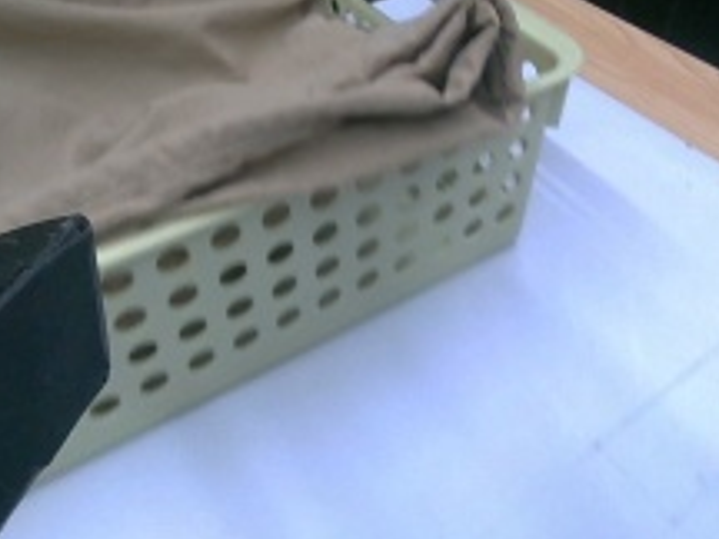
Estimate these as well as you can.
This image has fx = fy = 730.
Okay, the garment at (61,71) versus the basket wall at (327,271): which one's closer to the camera? -> basket wall
What's the camera's distance to pixel (284,214) (mm)? -> 203
So how far away from us is pixel (464,161) in this picture (mm)? -> 230
Next: depth of pixel (218,84) minus depth of pixel (554,414). I need it in mm. -> 92
Tell me: pixel (191,34) or pixel (464,474), which is nearer the camera? -> pixel (464,474)
How far into the scene is pixel (114,344), counting from the camera (mm)? -> 200
Now find how far the basket wall at (327,271) is from the garment at (61,71). I need it in mm. -> 154
